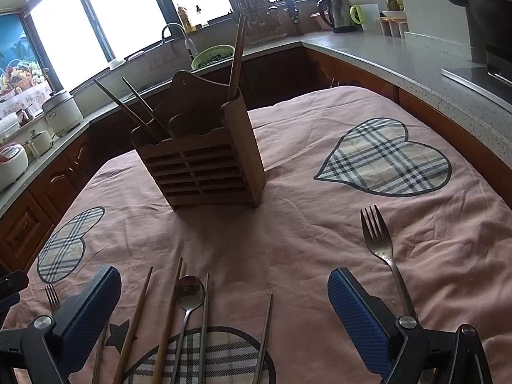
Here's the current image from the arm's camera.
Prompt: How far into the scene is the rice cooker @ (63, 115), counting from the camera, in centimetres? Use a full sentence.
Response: Seen from the camera, the rice cooker @ (63, 115) lies at a depth of 147.1 cm.

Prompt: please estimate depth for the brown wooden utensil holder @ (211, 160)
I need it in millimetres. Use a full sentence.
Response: The z-distance from the camera to the brown wooden utensil holder @ (211, 160) is 295 mm.

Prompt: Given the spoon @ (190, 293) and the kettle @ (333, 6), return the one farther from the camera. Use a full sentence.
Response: Of the two, the spoon @ (190, 293) and the kettle @ (333, 6), the farther is the kettle.

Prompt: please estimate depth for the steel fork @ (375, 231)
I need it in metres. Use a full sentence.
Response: The depth of the steel fork @ (375, 231) is 0.218 m.

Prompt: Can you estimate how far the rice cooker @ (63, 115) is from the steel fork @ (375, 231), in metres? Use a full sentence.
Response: In the real scene, the steel fork @ (375, 231) and the rice cooker @ (63, 115) are separated by 1.870 m, point to point.

